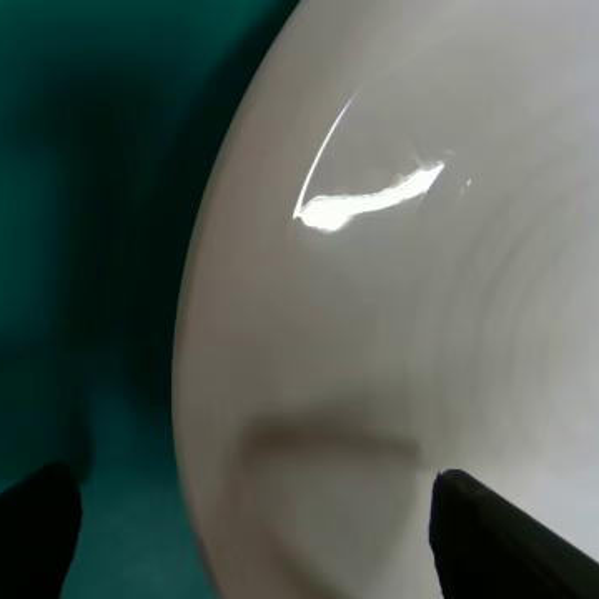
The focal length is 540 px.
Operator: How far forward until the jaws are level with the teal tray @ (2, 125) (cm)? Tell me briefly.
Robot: Approx. 2.2 cm.
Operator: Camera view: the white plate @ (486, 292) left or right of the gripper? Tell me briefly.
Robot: From what I can see, right.
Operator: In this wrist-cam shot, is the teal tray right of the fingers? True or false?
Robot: false
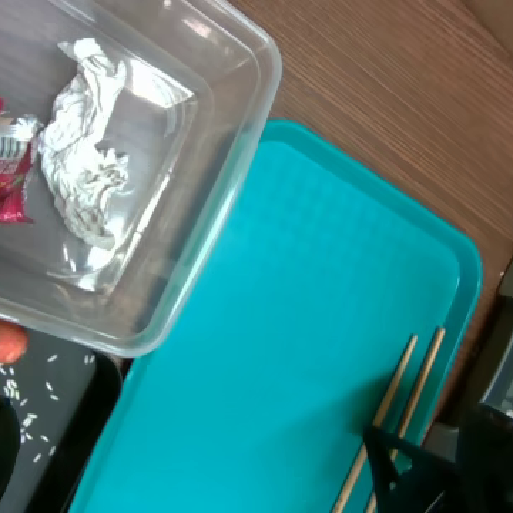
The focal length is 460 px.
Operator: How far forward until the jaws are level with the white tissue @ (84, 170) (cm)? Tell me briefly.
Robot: Approx. 20.7 cm.
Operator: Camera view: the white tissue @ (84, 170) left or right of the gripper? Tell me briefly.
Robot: From what I can see, left.
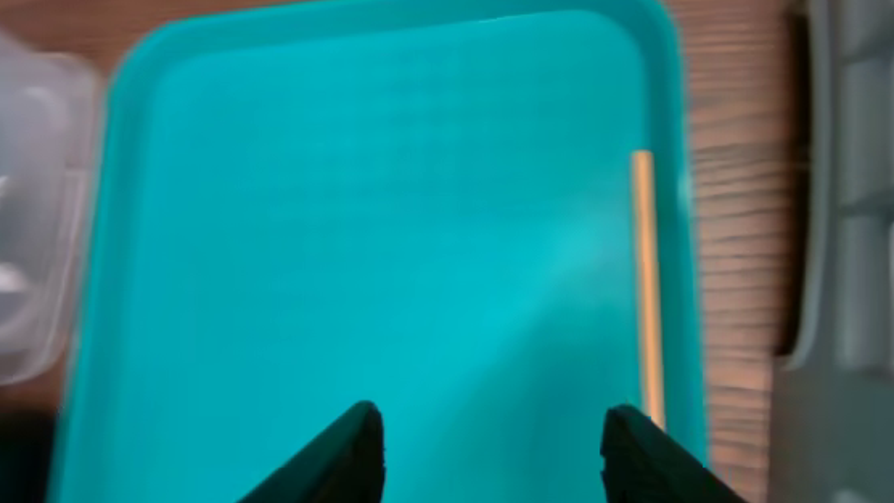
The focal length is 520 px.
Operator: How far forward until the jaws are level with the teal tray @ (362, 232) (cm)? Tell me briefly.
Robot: Approx. 16.4 cm.
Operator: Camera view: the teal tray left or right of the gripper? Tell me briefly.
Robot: From what I can see, left.
